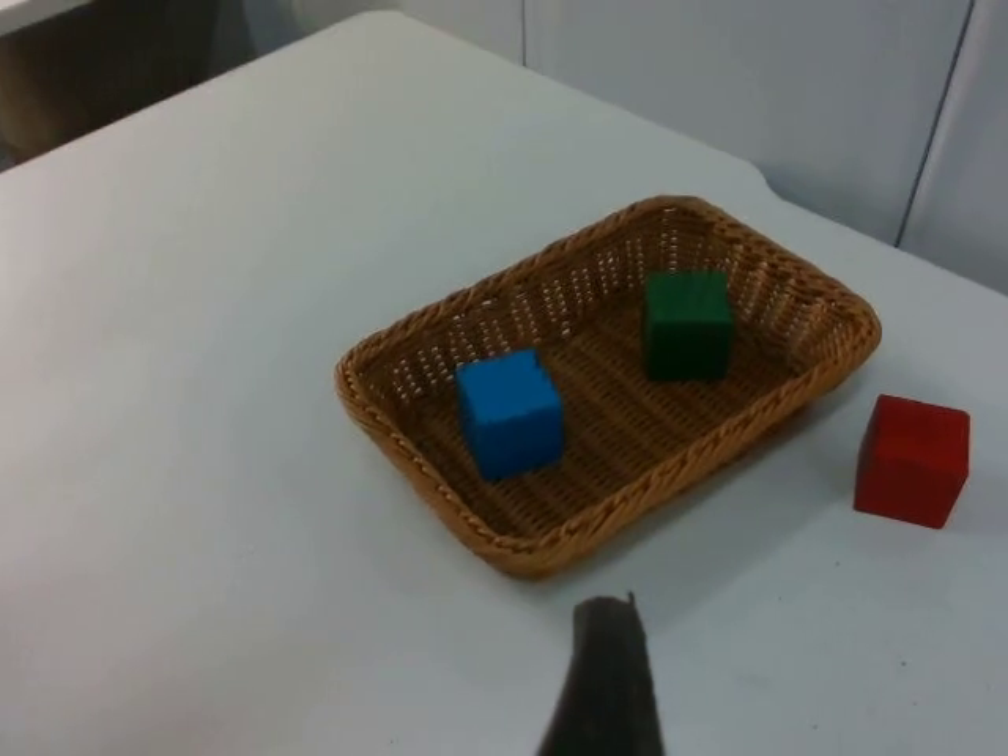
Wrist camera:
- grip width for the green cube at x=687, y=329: 53 millimeters
